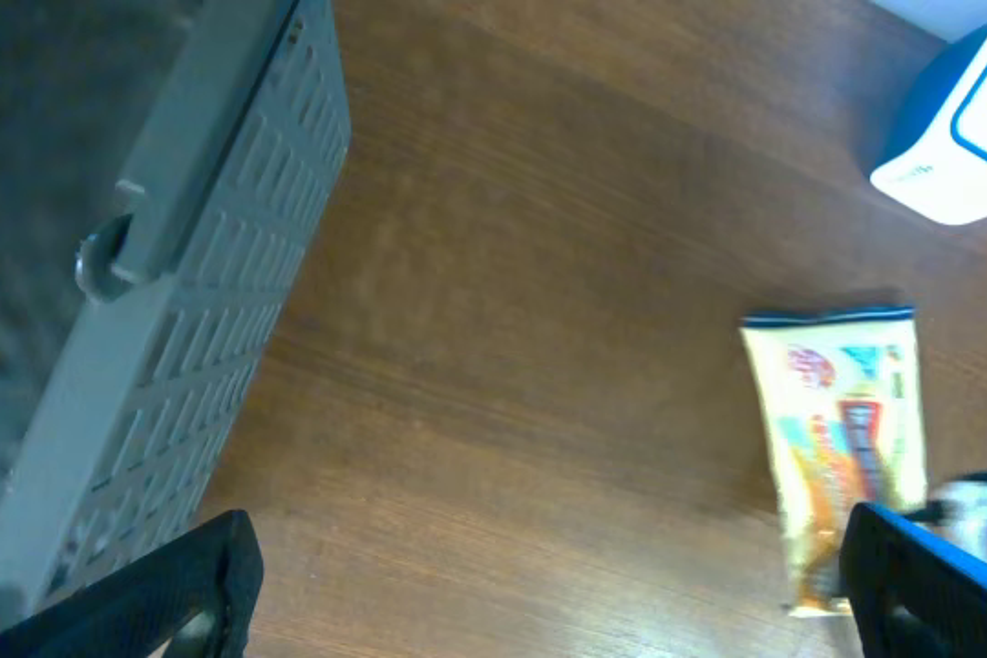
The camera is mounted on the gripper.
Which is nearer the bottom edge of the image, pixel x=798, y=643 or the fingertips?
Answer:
pixel x=798, y=643
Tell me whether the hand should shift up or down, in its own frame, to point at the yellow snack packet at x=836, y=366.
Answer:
down
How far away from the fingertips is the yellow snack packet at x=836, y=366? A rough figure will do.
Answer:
0.41 m
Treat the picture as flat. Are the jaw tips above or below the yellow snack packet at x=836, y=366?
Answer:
below
